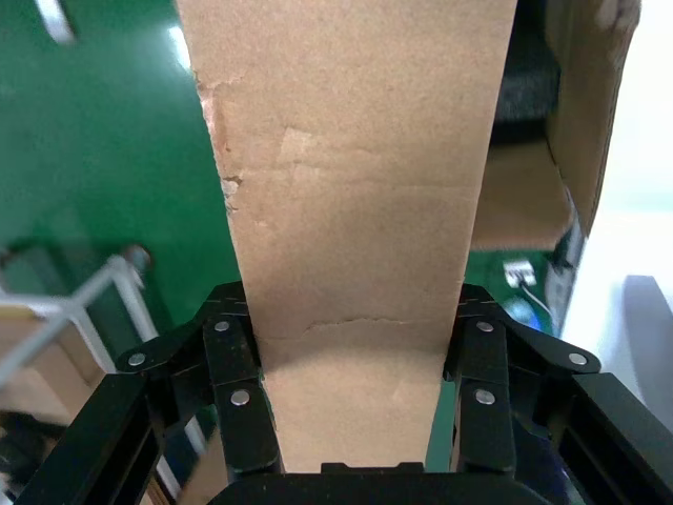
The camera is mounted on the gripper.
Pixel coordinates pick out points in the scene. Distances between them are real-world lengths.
direct distance the spot at (68, 396)–the spot at (157, 47):
922 mm.
camera range to the spot at (43, 360):
1088 mm.
camera depth of the spot at (157, 47):
1111 mm.
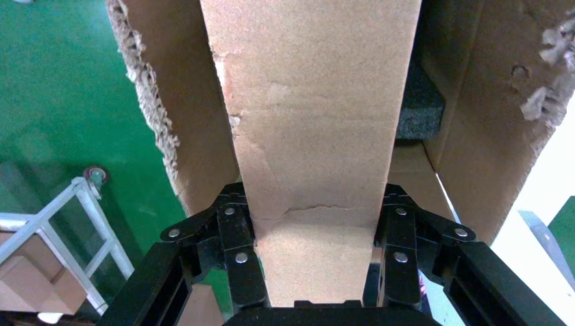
direct distance the spot at (73, 33)–the spot at (98, 132):
378 mm.
camera range to the spot at (81, 66):
1020 mm.
camera depth of the spot at (87, 204):
1195 mm.
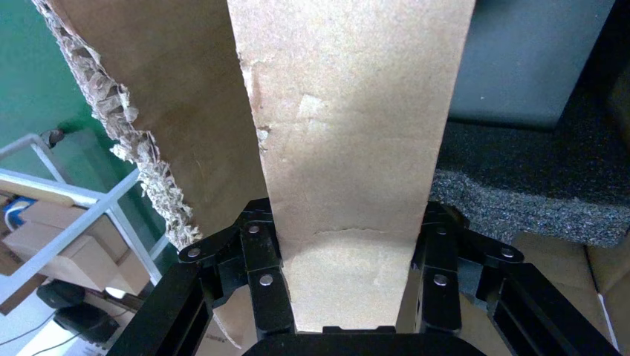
direct distance the spot at (132, 259)–the spot at (65, 153):
829 mm.
camera range to the spot at (53, 80):
1246 mm.
camera depth of the spot at (65, 153):
1578 mm.
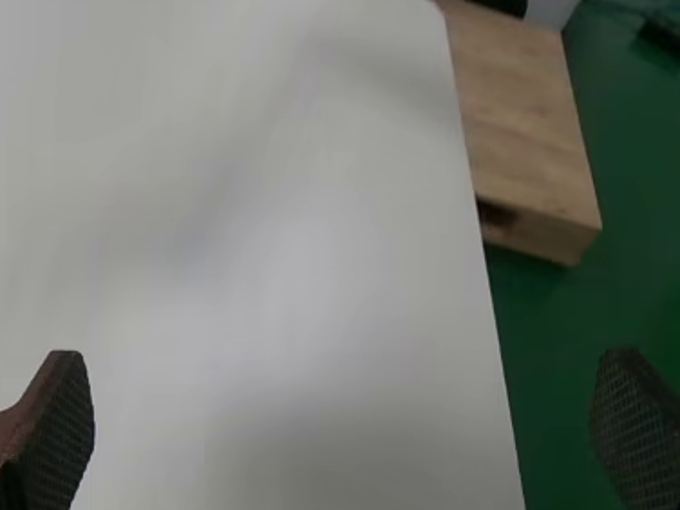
direct distance the wooden pallet at (534, 120)–the spot at (263, 217):
1128 mm.
camera range to the wooden pallet at (534, 120):
1645 mm.
camera depth of the spot at (653, 335):
1562 mm.
